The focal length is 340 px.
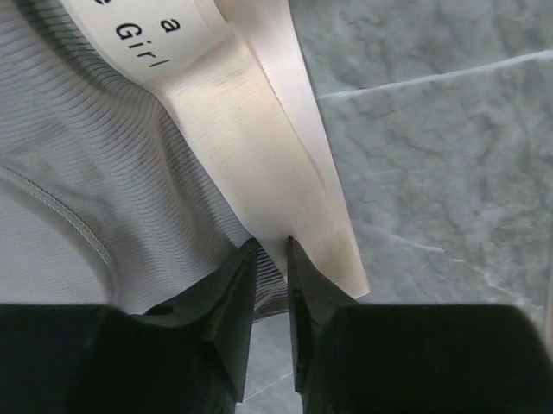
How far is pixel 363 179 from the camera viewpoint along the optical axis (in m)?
0.142

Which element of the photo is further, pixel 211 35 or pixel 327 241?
pixel 327 241

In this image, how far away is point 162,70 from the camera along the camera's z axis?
106 mm

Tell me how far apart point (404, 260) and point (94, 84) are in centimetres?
15.0

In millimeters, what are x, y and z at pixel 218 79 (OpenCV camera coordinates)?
(-22, -42, 113)

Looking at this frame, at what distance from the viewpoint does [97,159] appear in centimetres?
12.0

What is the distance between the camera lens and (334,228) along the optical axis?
14.8cm

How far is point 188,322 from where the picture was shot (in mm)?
62

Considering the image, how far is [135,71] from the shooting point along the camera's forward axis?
104 mm

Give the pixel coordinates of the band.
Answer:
[251,164]

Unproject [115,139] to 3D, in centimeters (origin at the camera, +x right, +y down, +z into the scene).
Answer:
(-5.7, -2.3, 11.5)

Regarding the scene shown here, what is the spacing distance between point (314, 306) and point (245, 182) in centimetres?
6.8

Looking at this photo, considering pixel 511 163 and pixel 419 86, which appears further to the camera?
pixel 511 163

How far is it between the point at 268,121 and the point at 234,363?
0.262 ft

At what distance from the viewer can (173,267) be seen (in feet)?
0.489

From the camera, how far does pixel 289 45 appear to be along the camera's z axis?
113 millimetres

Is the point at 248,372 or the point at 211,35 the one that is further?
the point at 248,372

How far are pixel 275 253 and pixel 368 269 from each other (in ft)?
0.159
